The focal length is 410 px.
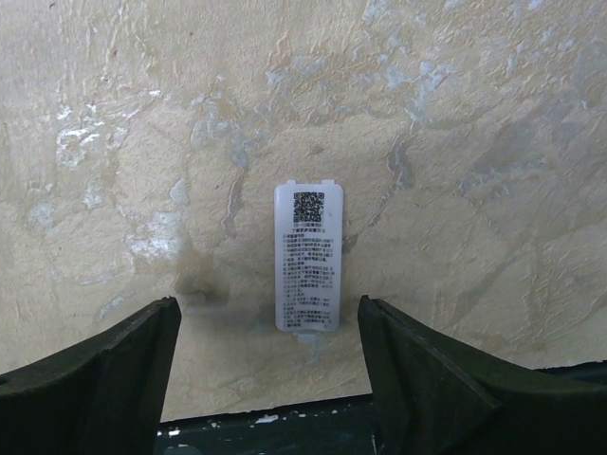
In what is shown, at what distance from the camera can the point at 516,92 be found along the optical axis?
0.138m

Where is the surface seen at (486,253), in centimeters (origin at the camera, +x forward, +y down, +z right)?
(15.8, 1.0, 6.8)

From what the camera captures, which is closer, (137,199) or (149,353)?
(149,353)

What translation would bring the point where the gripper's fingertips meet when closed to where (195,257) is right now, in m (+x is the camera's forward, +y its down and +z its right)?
(0.006, -0.017, -0.028)

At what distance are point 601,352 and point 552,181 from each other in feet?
0.263

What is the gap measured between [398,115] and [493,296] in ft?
0.264

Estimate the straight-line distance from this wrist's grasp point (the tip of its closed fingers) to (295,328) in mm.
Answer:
18

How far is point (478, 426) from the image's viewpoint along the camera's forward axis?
67 millimetres

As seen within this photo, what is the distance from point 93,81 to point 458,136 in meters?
0.123

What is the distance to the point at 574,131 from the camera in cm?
14.4

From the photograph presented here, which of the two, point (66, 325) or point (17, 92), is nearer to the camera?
point (17, 92)

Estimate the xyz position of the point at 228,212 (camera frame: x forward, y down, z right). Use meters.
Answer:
(0.148, -0.005, -0.028)

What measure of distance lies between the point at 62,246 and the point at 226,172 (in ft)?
0.231

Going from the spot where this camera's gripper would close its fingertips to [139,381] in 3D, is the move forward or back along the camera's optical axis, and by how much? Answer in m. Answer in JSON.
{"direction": "back", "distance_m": 0.045}

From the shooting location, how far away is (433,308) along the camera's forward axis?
6.50 inches

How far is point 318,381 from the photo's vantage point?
17.6 cm

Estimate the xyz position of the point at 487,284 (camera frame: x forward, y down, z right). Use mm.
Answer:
(163, 22, 70)

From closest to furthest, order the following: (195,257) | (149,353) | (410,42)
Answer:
(149,353), (410,42), (195,257)

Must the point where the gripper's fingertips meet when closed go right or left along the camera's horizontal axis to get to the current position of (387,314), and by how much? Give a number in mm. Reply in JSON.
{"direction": "right", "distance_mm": 37}

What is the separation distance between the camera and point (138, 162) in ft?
0.461

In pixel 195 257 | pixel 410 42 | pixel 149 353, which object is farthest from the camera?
pixel 195 257

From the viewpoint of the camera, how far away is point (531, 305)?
6.56 inches

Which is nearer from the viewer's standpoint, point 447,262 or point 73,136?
point 73,136

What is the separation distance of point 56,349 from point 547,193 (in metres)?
0.201

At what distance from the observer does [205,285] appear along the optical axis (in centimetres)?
15.8

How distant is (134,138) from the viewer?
0.452ft

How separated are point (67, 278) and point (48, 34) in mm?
87
